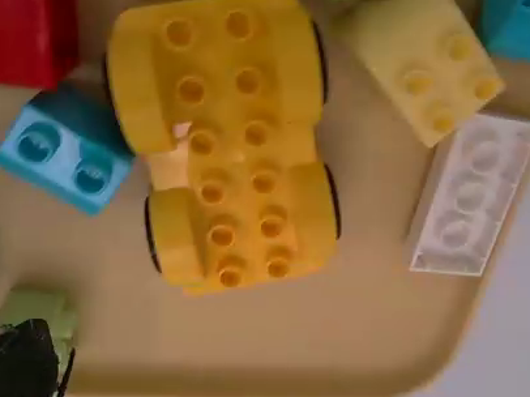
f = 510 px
If the white block at (477,171) tows the red block at (13,17) behind it, which way is the pair heading in the image, right or left? Format: JSON
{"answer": "right"}
To push the white block at (477,171) off the farther of the photo's left and right edges, which side of it do I poke, right or left? Format: JSON
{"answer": "right"}
If you swept your eyes up from the bottom edge of the picture, which of the white block at (477,171) or the red block at (13,17) would you come to first? Format: JSON
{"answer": "the white block"}
If you scatter-plot the objects' pixel coordinates on matplotlib's default y-up axes without inverting them, which of the white block at (477,171) or the red block at (13,17) is plotted lower? Format: JSON
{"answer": "the red block"}
